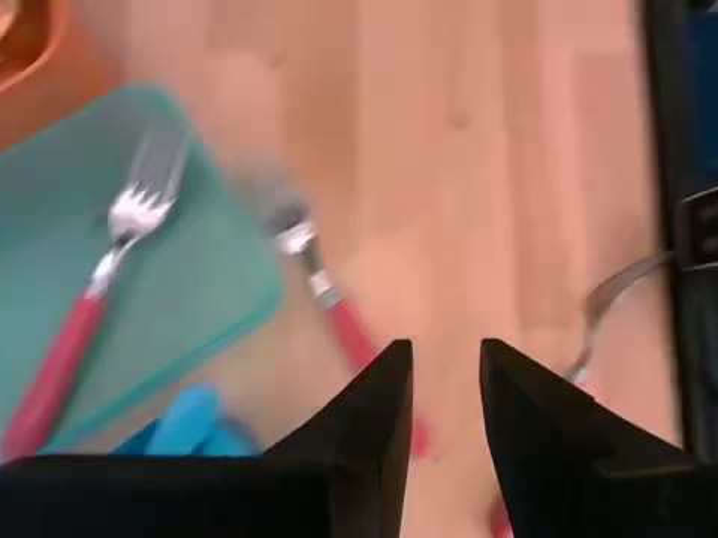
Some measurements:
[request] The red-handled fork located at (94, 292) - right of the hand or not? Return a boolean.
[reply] False
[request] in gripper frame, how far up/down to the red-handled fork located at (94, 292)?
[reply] Down by 40 mm.
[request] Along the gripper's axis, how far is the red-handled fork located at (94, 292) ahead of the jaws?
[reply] 136 mm.
